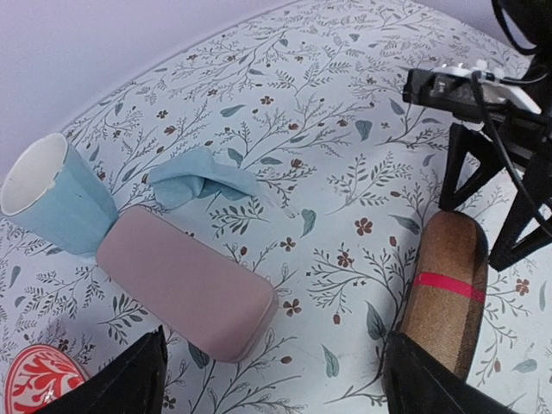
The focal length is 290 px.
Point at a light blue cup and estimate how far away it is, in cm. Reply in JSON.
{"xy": [53, 196], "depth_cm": 17.5}
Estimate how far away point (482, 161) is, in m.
0.219
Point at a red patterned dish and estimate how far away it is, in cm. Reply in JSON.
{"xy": [43, 374], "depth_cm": 17.0}
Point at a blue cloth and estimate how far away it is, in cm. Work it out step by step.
Location: (191, 176)
Edges: (198, 148), (204, 197)
Apparent size = sqrt((204 - 198)**2 + (197 - 148)**2) = 49 px
True size ~ 4.9 cm
Depth = focal length * true size / apparent size = 290 * 4.9 / 49 = 29.0 cm
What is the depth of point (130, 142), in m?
0.344
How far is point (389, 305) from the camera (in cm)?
21.1
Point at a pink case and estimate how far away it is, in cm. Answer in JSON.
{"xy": [216, 302], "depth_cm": 19.9}
